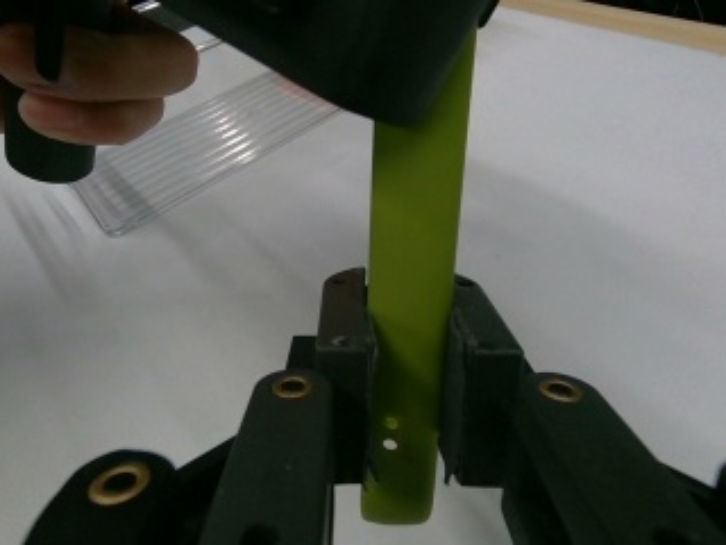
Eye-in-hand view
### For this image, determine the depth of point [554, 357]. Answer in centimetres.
about 18.7 centimeters

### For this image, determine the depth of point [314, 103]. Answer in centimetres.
about 33.9 centimeters

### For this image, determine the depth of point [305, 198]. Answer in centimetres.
about 27.0 centimeters

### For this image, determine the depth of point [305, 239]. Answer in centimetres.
about 24.7 centimeters

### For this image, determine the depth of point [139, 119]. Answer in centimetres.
about 15.5 centimeters

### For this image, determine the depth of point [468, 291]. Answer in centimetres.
about 9.3 centimeters

